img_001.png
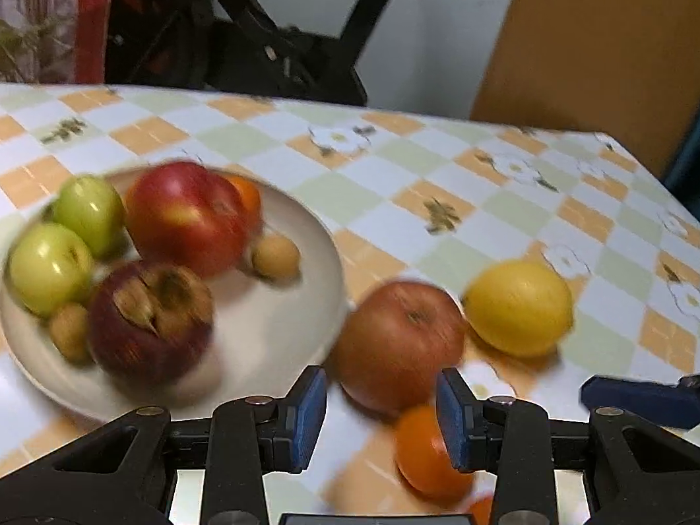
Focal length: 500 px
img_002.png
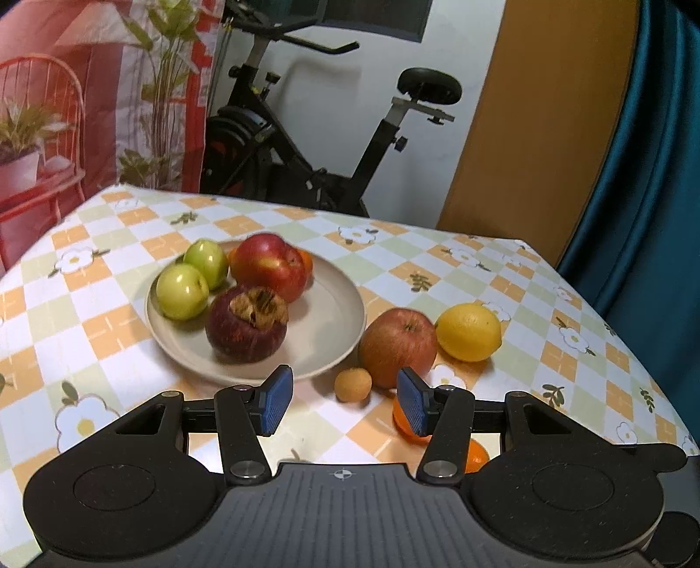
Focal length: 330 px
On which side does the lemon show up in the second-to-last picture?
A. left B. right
B

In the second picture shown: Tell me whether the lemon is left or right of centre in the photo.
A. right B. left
A

